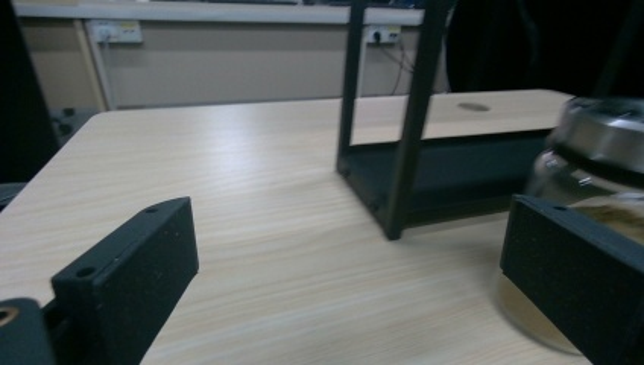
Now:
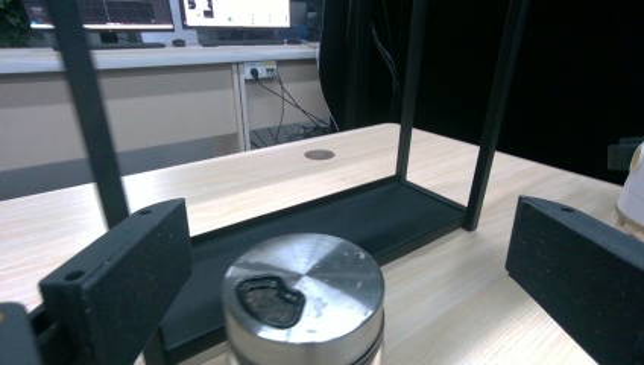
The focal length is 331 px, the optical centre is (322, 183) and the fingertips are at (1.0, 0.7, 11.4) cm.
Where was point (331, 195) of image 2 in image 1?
[508, 133]
